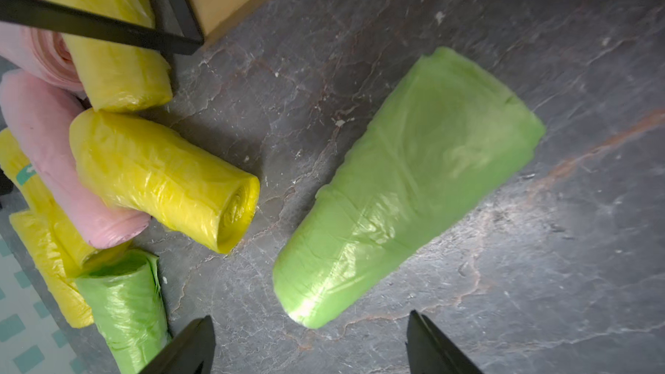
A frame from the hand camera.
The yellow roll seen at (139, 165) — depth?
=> It's about 16.0 cm away.
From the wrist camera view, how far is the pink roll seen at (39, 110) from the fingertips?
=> That's about 26.0 cm.
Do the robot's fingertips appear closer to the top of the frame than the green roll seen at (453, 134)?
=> No.
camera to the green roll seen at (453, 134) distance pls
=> The camera is 9.1 cm from the green roll seen at (453, 134).
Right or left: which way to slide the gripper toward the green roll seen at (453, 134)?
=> Right, that's it.
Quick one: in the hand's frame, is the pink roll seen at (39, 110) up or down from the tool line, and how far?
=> The up/down move of the end effector in its own frame that lines it up with the pink roll seen at (39, 110) is 5.8 cm up.
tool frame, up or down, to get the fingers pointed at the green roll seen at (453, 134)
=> To aim directly at the green roll seen at (453, 134), the end effector must shift, in its own frame, up.
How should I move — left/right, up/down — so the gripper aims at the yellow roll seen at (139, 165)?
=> Go 11.0 cm to the left and 3.4 cm up.
